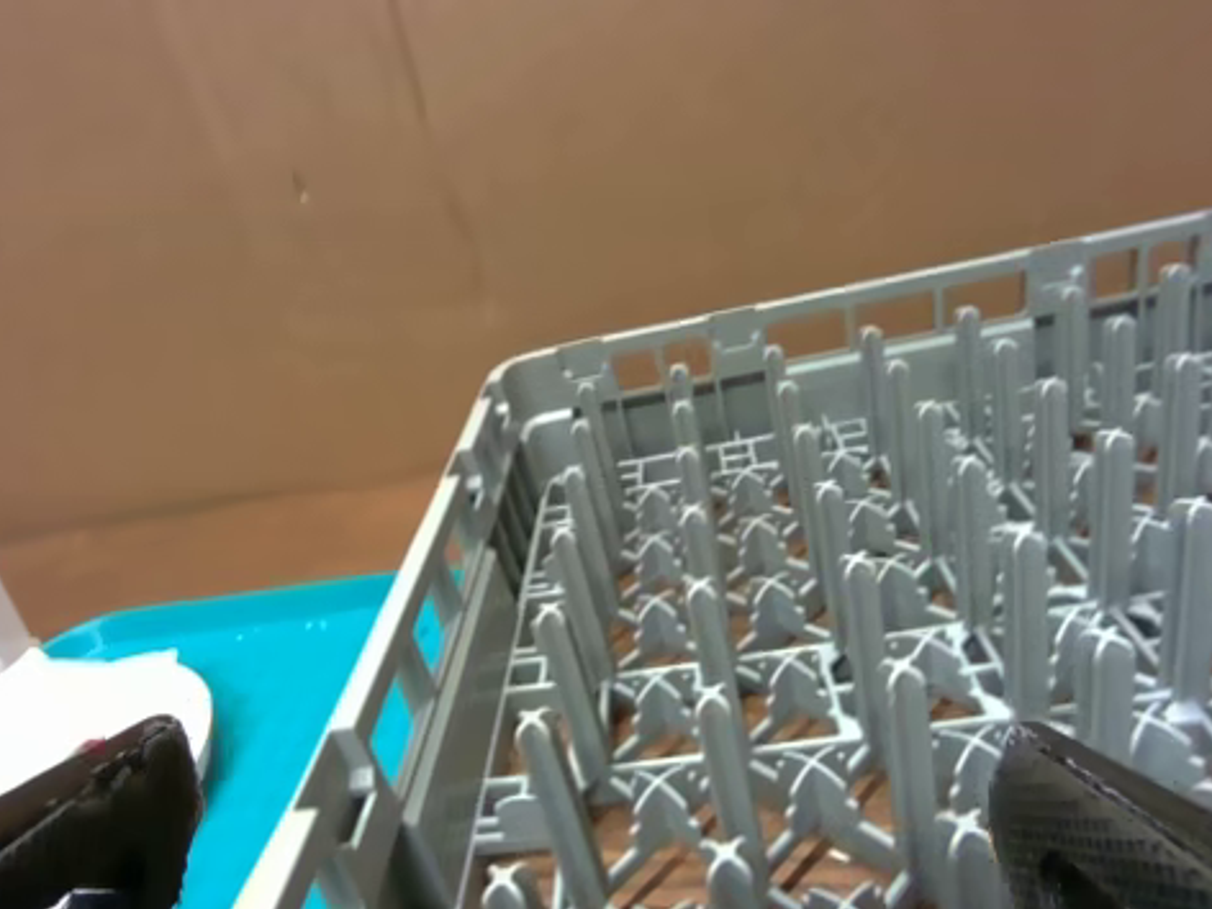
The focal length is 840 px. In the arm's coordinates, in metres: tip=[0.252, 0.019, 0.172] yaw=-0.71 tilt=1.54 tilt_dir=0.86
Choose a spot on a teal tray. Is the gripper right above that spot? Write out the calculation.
Teal tray: pixel (270, 643)
Where the gripper would land: below the picture
Error right in the picture: about -0.233 m
Error up in the picture: about 0.313 m
Picture right, in the arm's axes = (cos(yaw), sin(yaw)) = (cos(-0.71), sin(-0.71)) = (0.758, -0.652)
Picture up, in the arm's axes = (-sin(yaw), cos(yaw)) = (0.652, 0.758)
Move = error right * picture right + error up * picture up = -0.233 * (0.758, -0.652) + 0.313 * (0.652, 0.758) = (0.027, 0.389) m
Goal = tip + move = (0.252, 0.019) + (0.027, 0.389) = (0.279, 0.408) m
Length of the move = sqrt(0.027^2 + 0.389^2) = 0.390 m
Lined up (within 0.02 m)? 0.390 >= 0.02, so no
